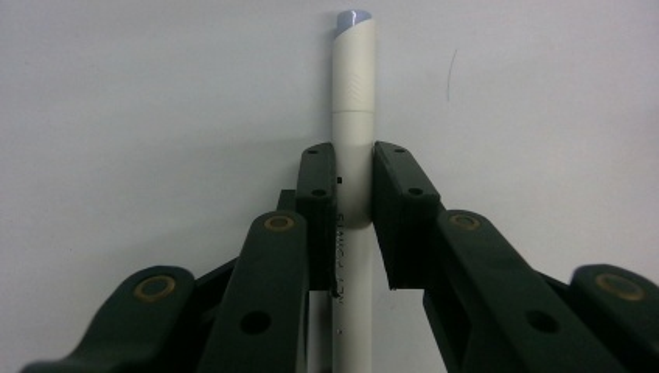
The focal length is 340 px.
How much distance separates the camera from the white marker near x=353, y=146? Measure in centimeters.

Roughly 9.5 cm.

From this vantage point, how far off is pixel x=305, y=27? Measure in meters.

Roughly 0.104 m.

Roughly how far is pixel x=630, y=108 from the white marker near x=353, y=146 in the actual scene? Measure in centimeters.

Roughly 11.3 cm.

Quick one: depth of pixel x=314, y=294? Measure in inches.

Roughly 4.1 in.

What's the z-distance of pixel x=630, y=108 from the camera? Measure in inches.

Roughly 5.0 in.

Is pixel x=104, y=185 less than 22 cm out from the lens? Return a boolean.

True

